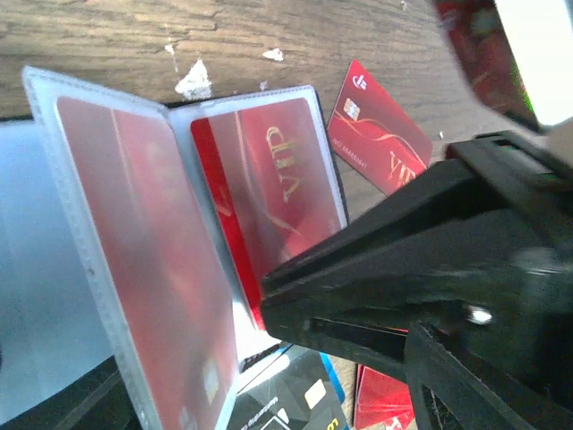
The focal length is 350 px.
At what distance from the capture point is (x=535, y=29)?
0.228ft

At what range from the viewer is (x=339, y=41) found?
18.1cm

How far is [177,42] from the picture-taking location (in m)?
0.13

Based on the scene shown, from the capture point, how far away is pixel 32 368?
3.68 inches

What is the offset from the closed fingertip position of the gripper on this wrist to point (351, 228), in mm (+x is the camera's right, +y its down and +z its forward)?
(20, -31, 23)

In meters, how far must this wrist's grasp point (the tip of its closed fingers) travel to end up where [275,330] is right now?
0.02

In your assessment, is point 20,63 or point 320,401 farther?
point 320,401

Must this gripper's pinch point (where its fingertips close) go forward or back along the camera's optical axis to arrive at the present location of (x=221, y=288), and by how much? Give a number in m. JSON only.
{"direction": "forward", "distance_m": 0.026}

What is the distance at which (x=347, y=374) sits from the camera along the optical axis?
0.17 meters

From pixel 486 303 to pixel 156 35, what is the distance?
0.13 m

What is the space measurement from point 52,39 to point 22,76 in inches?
0.58

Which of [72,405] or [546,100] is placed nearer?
[72,405]

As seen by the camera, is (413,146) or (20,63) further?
(413,146)

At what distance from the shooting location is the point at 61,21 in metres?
0.11

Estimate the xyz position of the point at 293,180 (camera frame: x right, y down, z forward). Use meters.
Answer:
(0.001, -0.015, 0.142)

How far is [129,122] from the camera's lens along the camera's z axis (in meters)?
0.08

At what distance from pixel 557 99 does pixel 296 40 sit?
0.387 ft

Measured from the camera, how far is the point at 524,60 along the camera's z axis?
2.98 inches

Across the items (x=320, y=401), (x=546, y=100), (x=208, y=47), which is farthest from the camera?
(x=320, y=401)

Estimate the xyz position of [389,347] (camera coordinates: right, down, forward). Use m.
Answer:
(0.032, 0.042, 0.114)

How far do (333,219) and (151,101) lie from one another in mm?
87

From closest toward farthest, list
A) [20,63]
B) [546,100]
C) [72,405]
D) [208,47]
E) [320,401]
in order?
[72,405] → [546,100] → [20,63] → [208,47] → [320,401]

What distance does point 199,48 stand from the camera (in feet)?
0.44

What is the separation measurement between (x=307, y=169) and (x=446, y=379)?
0.10 meters

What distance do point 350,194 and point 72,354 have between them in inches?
5.32

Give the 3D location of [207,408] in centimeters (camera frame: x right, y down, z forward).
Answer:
(-2.1, 4.8, 8.8)

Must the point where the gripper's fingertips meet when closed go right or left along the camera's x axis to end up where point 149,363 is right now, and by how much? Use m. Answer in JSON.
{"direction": "left", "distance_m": 0.028}
